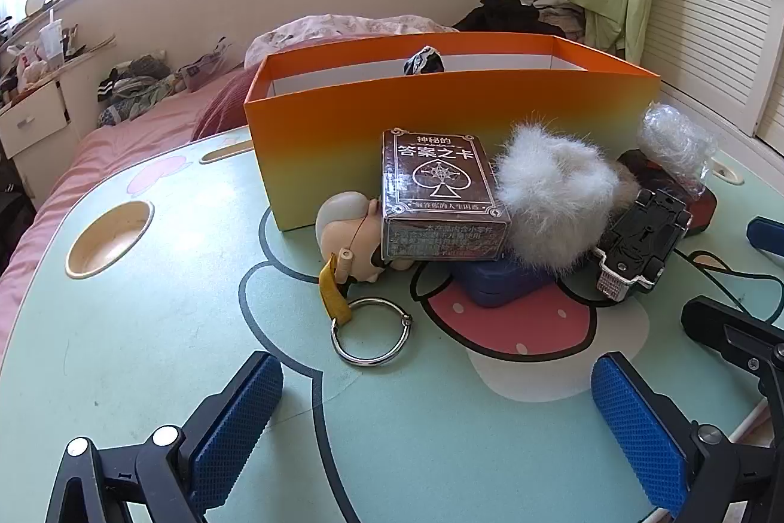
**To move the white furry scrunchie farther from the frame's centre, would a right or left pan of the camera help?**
Left

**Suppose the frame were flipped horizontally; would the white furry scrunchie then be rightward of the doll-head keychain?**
No

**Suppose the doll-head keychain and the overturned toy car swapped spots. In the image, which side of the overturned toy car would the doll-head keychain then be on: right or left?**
Right

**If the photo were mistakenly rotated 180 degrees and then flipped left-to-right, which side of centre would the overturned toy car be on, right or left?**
Right

